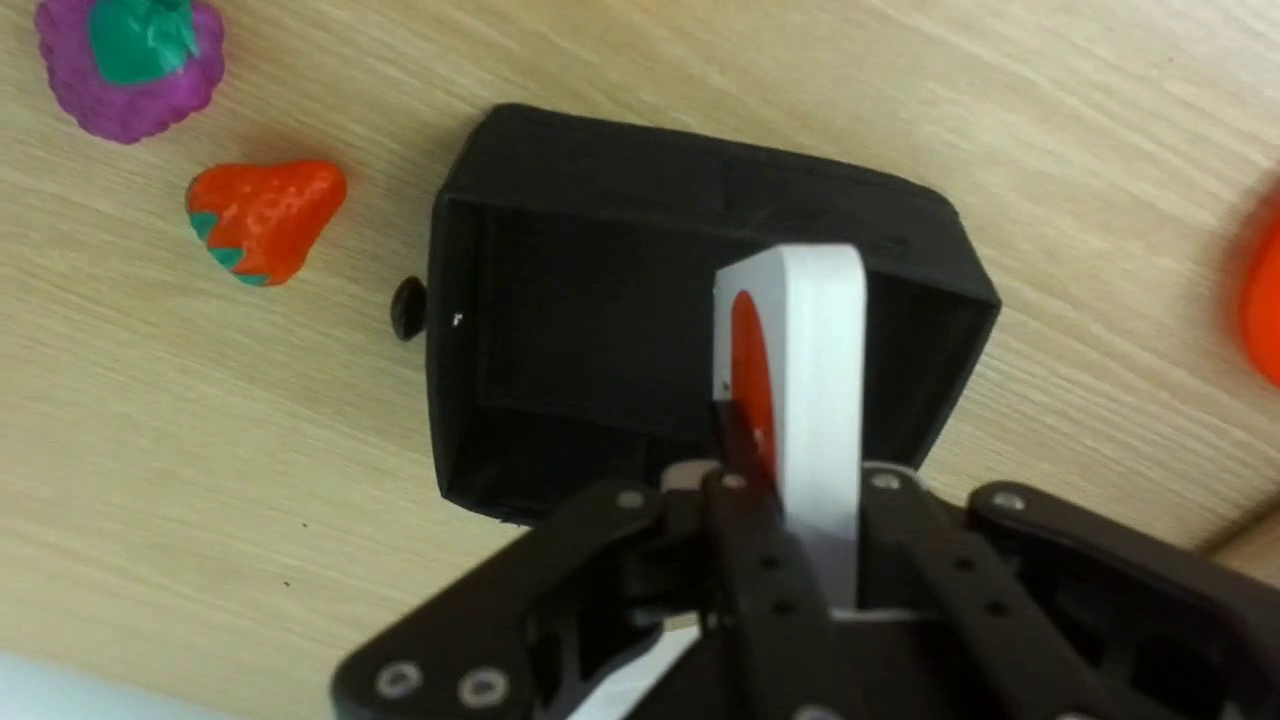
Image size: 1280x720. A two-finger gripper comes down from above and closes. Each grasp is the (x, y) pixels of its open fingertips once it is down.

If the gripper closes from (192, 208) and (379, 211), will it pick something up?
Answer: Yes

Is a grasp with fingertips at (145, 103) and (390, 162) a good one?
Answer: No

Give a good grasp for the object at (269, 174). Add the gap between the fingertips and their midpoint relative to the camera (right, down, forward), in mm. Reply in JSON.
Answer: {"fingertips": [[191, 134], [345, 263]], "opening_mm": 65, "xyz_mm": [-134, -59, 268]}

